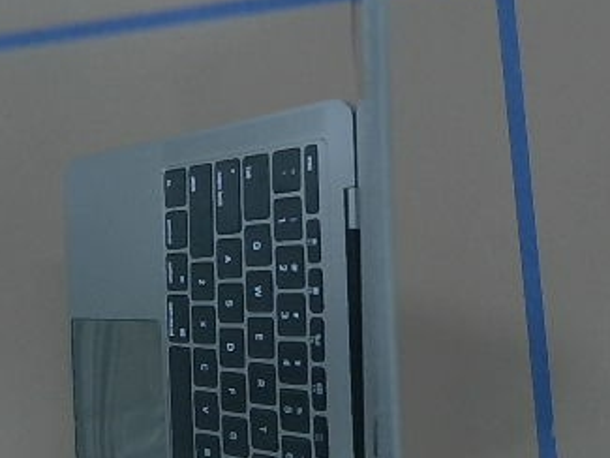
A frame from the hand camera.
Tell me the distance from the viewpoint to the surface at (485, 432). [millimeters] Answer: 498 mm
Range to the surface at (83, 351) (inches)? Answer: 17.8 in
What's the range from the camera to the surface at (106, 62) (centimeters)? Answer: 53.9 cm
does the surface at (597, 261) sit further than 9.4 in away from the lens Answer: yes
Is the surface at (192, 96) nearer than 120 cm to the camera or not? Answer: yes
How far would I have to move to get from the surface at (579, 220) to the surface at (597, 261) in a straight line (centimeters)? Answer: 2.6 cm
